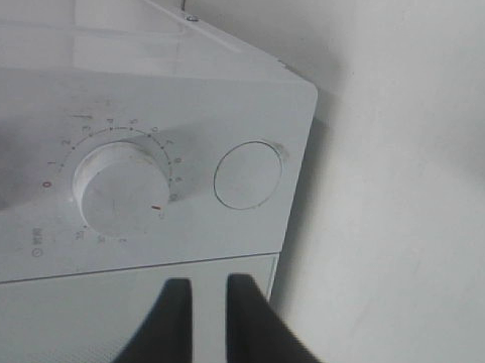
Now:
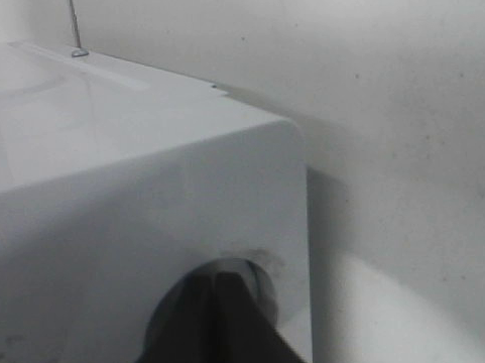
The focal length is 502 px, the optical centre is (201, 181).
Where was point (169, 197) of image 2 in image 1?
[248, 103]
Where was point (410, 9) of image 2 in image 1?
[381, 48]
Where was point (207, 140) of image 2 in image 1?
[271, 83]
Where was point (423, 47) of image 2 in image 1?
[382, 67]
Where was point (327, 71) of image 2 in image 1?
[339, 68]
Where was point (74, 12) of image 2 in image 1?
out of view
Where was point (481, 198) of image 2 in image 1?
[385, 139]
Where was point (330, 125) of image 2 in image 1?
[333, 96]
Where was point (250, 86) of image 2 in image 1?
[298, 67]
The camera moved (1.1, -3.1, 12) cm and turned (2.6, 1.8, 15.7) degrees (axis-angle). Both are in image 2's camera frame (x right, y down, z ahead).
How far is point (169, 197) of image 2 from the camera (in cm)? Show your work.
In image 1: (248, 103)
Lens distortion: small
Without the rotation = (248, 103) rotated by (-2.6, -1.8, -15.7) degrees = (213, 118)
Shift in y = 118 - 197 = -79 px
Pixels from centre = 118 - 181 = -63 px
Depth = (focal length * move down - pixels from centre * move ahead) / shift = (502 * (-3.1) - (-63) * 12) / (-79) = (-1556.2 - (-756)) / (-79) = -800.2 / (-79) = 10.1 cm
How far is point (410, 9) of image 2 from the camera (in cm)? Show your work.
In image 1: (381, 48)
Lens distortion: small
Without the rotation = (381, 48) rotated by (-2.6, -1.8, -15.7) degrees = (323, 33)
Shift in x = 323 - 410 = -87 px
Pixels from centre = 323 - 201 = 122 px
Depth = (focal length * move right - pixels from centre * move ahead) / shift = (502 * 1.1 - 122 * 12) / (-87) = (552.2 - 1464) / (-87) = -911.8 / (-87) = 10.5 cm
